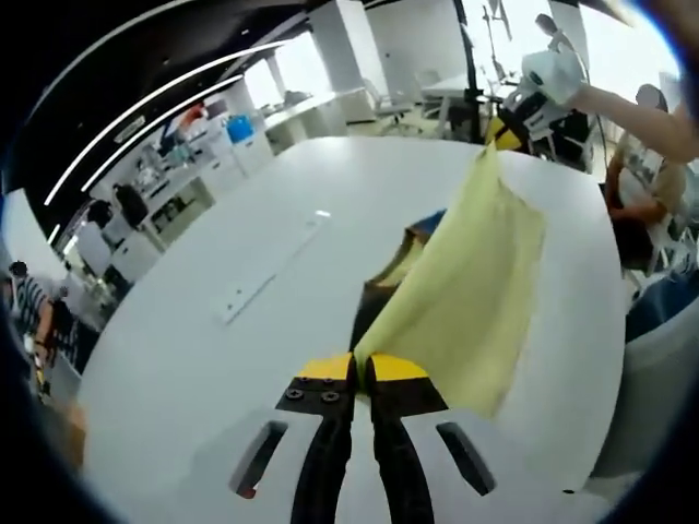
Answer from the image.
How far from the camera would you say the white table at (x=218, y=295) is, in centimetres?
39.9
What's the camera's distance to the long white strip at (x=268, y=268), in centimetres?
41.3
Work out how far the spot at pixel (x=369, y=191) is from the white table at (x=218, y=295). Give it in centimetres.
39.0
